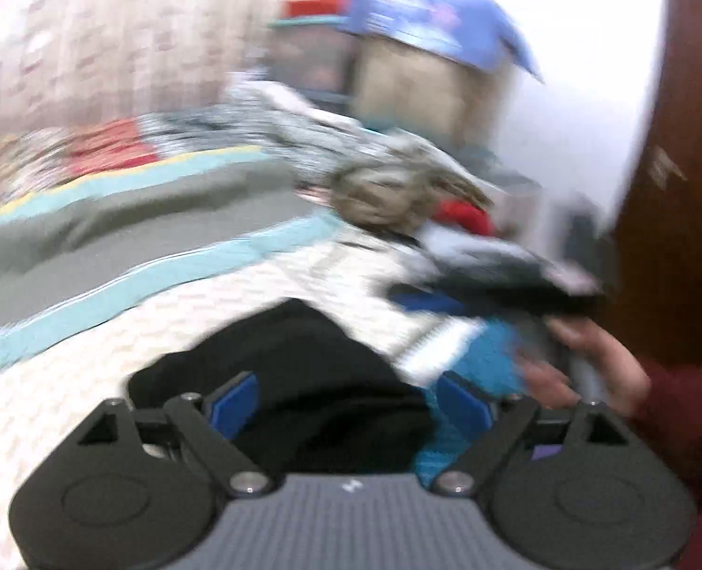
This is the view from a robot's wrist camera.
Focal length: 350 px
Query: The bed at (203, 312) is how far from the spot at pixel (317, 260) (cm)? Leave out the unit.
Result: 21.7
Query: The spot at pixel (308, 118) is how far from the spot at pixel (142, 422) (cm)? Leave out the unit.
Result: 102.8
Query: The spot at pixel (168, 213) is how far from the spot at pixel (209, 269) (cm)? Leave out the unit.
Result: 20.5
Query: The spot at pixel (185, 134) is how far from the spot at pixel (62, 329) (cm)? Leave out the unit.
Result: 70.6
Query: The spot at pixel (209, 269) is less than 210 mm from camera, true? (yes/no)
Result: No.
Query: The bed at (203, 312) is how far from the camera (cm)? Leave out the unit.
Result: 42.2
